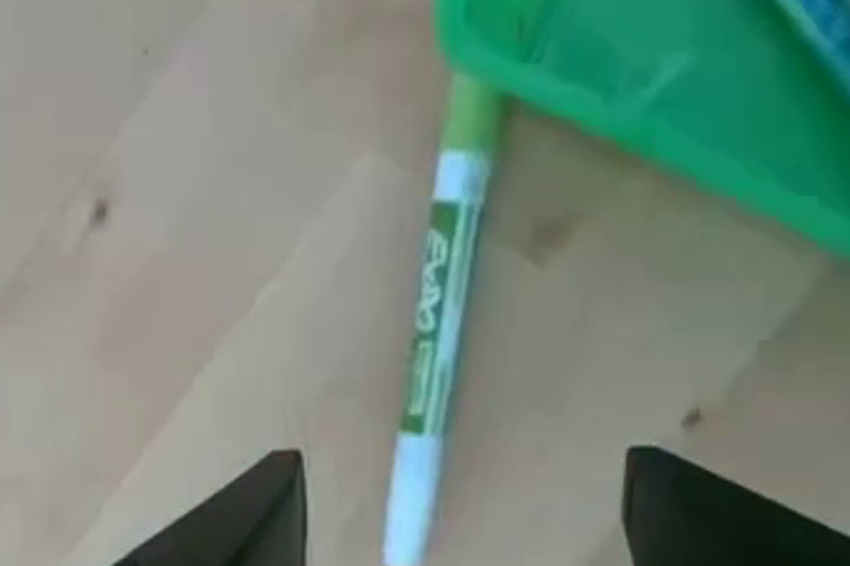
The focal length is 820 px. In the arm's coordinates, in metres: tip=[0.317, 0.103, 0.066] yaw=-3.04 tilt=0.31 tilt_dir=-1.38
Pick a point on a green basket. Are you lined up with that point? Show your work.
Green basket: pixel (607, 13)
Going straight down, the gripper lands at: (440, 414)
Gap right in the picture ≈ 0.034 m
Gap up in the picture ≈ 0.082 m
Picture right, in the arm's axes = (cos(yaw), sin(yaw)) = (cos(-3.04), sin(-3.04)) = (-0.995, -0.101)
Picture up, in the arm's axes = (-sin(yaw), cos(yaw)) = (0.101, -0.995)
Move = gap right × picture right + gap up × picture up = 0.034 × (-0.995, -0.101) + 0.082 × (0.101, -0.995) = (-0.026, -0.085) m
Target = tip + move = (0.317, 0.103) + (-0.026, -0.085) = (0.291, 0.018) m
Length of the move = √((-0.026)² + (-0.085)²) = 0.089 m
Lined up (within 0.02 m)? 0.089 ≥ 0.02, so no
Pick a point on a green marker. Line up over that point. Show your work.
Green marker: pixel (411, 501)
Going straight down, the gripper lands at: (440, 414)
Gap right in the picture ≈ -0.006 m
Gap up in the picture ≈ -0.018 m
Picture right, in the arm's axes = (cos(yaw), sin(yaw)) = (cos(-3.04), sin(-3.04)) = (-0.995, -0.101)
Picture up, in the arm's axes = (-sin(yaw), cos(yaw)) = (0.101, -0.995)
Move = gap right × picture right + gap up × picture up = -0.006 × (-0.995, -0.101) + (-0.018) × (0.101, -0.995) = (0.004, 0.019) m
Target = tip + move = (0.317, 0.103) + (0.004, 0.019) = (0.321, 0.122) m
Length of the move = √(0.004² + 0.019²) = 0.019 m
Already lined up (within 0.02 m)? 0.019 < 0.02, so yes
